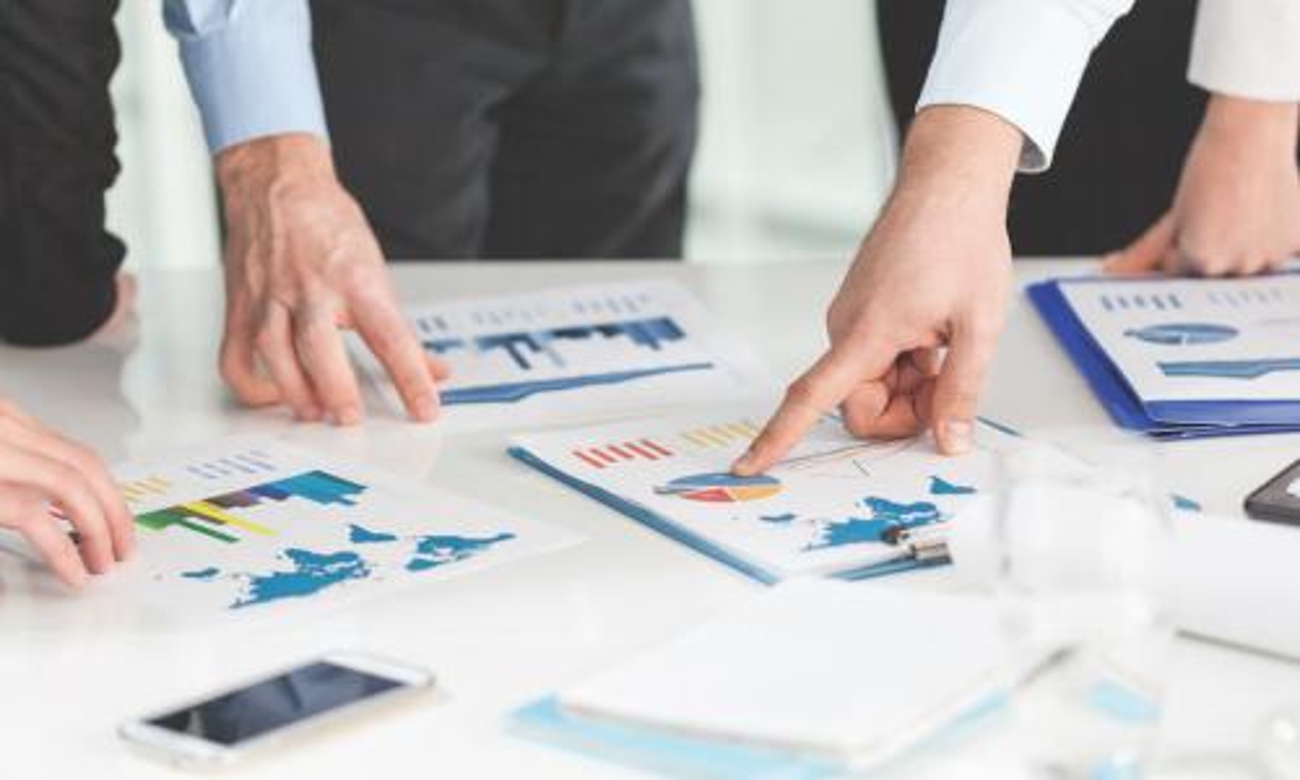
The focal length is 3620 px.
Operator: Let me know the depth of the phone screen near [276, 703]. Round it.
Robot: 1.5 m
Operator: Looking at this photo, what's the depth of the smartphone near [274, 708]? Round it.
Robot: 1.5 m
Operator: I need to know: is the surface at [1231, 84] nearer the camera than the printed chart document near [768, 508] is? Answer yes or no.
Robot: no
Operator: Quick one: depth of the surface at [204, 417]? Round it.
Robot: 2.0 m
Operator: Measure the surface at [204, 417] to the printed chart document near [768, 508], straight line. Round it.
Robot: 0.4 m
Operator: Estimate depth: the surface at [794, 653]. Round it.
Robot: 1.5 m
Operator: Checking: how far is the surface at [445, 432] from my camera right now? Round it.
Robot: 2.0 m
